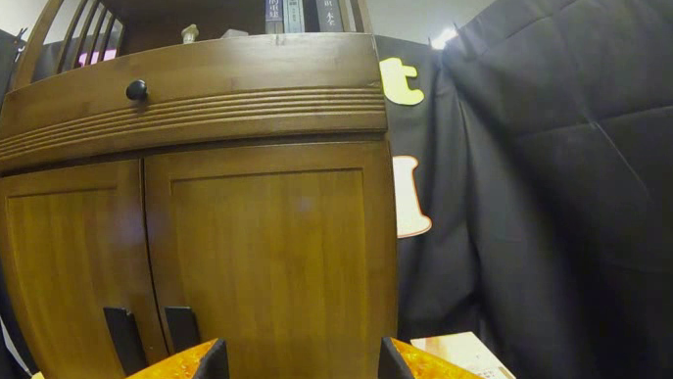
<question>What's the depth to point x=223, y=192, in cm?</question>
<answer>31.7 centimetres</answer>
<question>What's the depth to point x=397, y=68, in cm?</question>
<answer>123.7 centimetres</answer>
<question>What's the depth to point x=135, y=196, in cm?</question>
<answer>30.1 centimetres</answer>
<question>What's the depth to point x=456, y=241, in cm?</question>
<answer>108.1 centimetres</answer>
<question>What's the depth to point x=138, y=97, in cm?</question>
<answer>29.2 centimetres</answer>
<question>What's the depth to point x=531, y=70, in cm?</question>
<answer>79.8 centimetres</answer>
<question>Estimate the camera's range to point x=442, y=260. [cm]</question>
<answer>106.5 centimetres</answer>
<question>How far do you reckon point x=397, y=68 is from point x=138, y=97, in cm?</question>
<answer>116.1 centimetres</answer>
